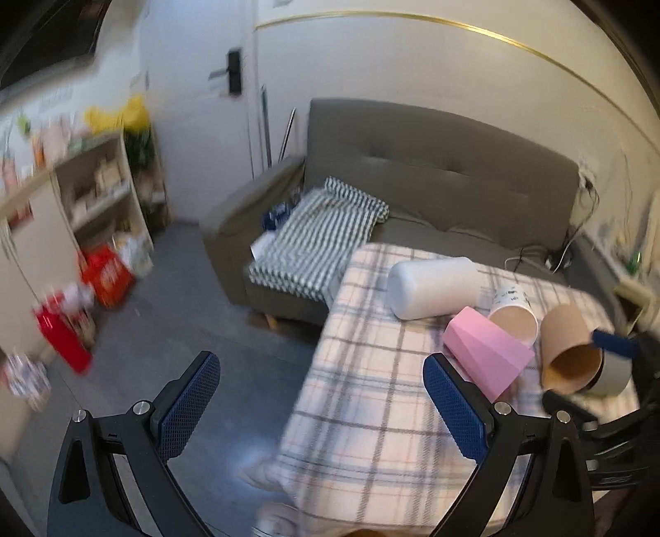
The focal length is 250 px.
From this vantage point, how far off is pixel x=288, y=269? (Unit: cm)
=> 64.5 cm
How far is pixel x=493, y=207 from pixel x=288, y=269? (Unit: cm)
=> 77.6 cm
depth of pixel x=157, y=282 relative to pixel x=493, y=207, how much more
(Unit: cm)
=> 36.9 cm
